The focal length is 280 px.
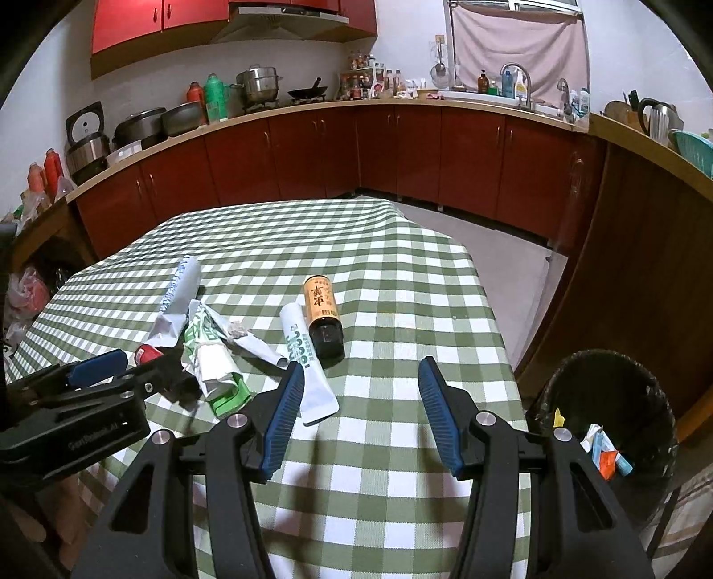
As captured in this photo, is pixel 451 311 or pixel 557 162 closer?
pixel 451 311

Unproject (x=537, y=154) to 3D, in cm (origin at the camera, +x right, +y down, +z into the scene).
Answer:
(92.3, -75.8, 105.7)

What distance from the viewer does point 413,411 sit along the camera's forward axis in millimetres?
143

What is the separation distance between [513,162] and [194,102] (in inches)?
65.05

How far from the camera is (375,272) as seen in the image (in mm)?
244

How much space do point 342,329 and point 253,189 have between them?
1385mm

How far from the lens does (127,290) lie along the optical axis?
0.911 feet

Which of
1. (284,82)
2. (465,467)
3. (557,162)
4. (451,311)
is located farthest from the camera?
(284,82)

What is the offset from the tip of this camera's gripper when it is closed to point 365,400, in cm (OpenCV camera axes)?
(0.2, 2.1, 2.1)

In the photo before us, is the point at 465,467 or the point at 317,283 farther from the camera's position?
the point at 317,283

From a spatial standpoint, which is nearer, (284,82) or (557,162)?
(557,162)

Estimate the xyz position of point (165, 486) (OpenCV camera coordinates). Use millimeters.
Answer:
(-50, 48, 44)

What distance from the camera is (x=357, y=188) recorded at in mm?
1969

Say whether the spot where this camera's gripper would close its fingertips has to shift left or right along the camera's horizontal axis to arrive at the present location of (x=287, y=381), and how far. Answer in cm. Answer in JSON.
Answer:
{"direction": "left", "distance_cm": 2.9}

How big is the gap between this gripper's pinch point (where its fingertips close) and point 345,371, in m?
0.039

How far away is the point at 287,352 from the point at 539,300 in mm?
1170

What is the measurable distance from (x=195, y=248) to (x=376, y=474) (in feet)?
1.270

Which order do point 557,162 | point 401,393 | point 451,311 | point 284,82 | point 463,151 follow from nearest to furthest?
point 401,393 < point 451,311 < point 557,162 < point 463,151 < point 284,82

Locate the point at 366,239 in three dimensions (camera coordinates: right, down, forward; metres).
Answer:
(0.008, -0.067, 0.299)

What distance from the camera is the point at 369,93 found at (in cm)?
167.7

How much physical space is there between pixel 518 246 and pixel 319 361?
155.1 centimetres

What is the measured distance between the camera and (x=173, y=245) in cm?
38.8

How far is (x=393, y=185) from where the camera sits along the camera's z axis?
1.787 m

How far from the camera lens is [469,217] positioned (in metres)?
1.639

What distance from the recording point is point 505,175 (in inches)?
49.32

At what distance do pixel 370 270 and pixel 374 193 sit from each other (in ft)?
6.137

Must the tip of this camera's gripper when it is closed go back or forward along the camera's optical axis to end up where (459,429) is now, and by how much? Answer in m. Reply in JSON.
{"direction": "back", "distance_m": 0.056}
